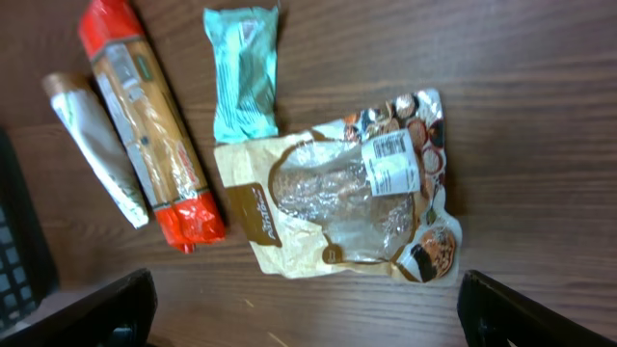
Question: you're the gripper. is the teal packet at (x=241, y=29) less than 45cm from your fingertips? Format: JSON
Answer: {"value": true}

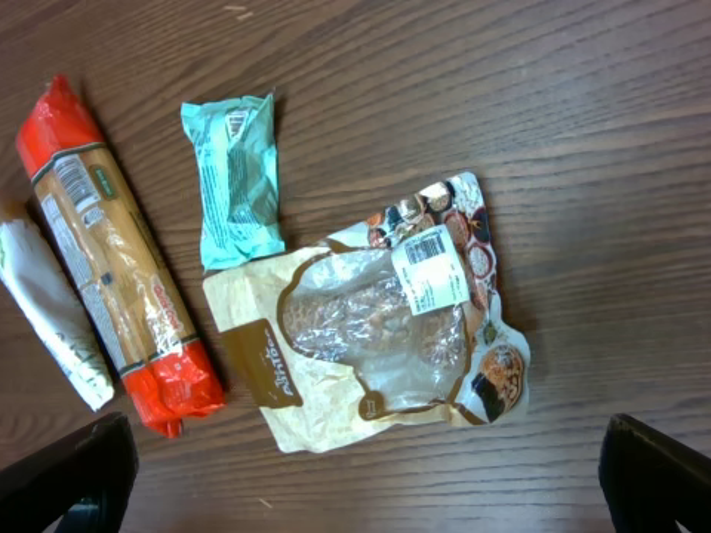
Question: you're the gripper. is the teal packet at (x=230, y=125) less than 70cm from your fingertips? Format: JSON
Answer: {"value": true}

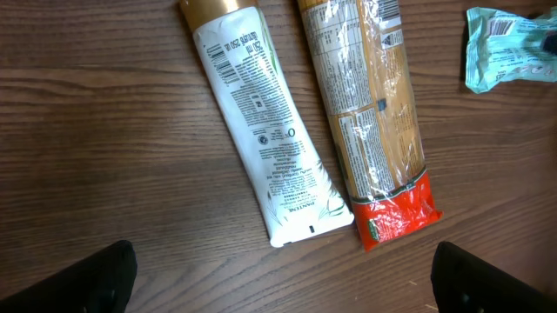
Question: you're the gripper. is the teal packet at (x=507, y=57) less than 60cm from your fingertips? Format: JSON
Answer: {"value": true}

